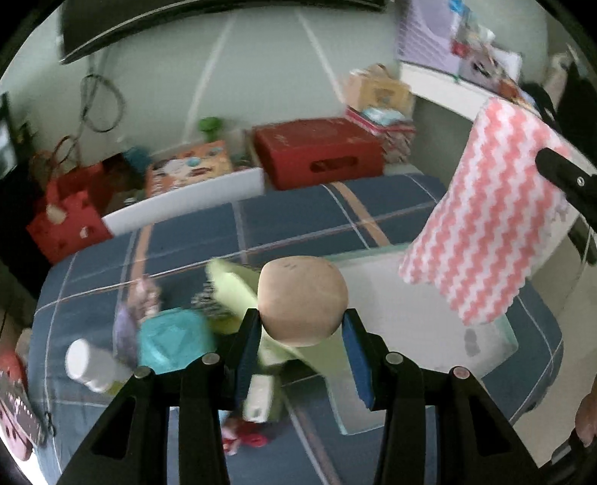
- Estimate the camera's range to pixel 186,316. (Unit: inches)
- 8.5 in or so.
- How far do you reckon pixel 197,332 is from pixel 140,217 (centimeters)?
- They're about 40.3 cm apart.
